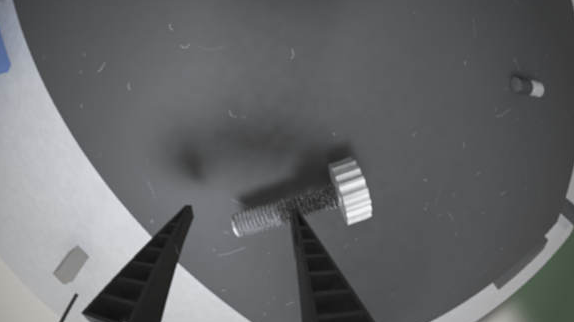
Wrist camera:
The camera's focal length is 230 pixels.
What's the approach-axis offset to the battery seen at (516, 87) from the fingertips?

2.5 centimeters.

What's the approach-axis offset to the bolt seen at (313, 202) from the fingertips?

0.7 centimeters.

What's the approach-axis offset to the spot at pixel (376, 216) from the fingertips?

3.4 centimeters.

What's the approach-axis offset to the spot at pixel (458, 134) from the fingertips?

3.5 centimeters.

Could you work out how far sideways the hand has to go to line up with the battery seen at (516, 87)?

Right: 27.8 centimeters.

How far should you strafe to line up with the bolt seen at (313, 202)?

Right: 5.2 centimeters.

